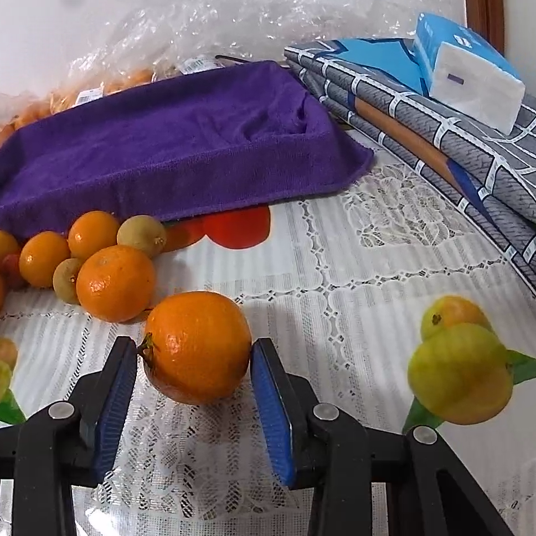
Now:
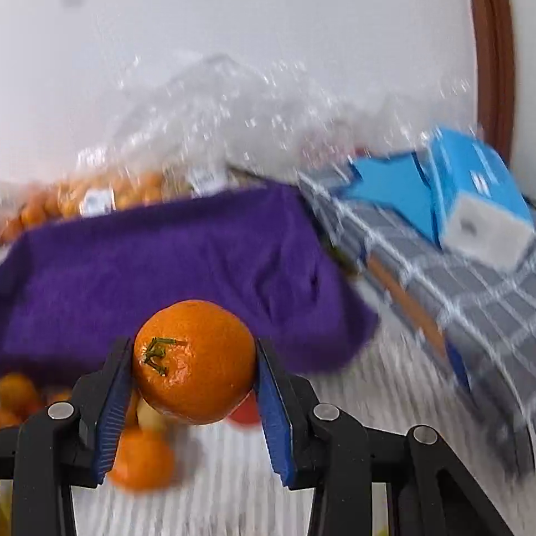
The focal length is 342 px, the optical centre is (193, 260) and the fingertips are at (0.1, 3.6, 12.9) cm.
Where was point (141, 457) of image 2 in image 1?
[120, 286]
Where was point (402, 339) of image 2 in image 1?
[400, 169]
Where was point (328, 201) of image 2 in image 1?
[313, 60]
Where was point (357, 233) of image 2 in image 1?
[344, 81]
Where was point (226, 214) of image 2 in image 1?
[214, 91]
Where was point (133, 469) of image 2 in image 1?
[110, 299]
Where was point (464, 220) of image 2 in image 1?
[449, 68]
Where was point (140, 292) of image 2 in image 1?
[129, 155]
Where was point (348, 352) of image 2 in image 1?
[343, 178]
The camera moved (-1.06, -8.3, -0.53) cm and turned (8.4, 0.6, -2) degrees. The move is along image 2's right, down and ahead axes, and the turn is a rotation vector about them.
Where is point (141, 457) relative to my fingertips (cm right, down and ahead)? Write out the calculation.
Match in image 1: (120, 286)
Lens distortion: too large to triangulate
Depth by eye ≈ 16.3 cm
Right of the camera ≈ -2.8 cm
Down from the camera ≈ 10.7 cm
From the fingertips = (right, down, depth) − fingertips = (-2.8, 10.7, 16.3) − (0.1, 3.6, 12.9) = (-2.9, 7.1, 3.4) cm
Between the fingers? no
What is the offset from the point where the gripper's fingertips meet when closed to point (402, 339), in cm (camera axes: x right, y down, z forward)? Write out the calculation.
Match in image 1: (400, 169)
Lens distortion: too large to triangulate
Depth by eye ≈ 21.0 cm
Right of the camera ≈ 15.2 cm
Down from the camera ≈ 5.7 cm
From the fingertips = (right, down, depth) − fingertips = (15.2, 5.7, 21.0) − (0.1, 3.6, 12.9) = (15.1, 2.1, 8.1) cm
Between the fingers? no
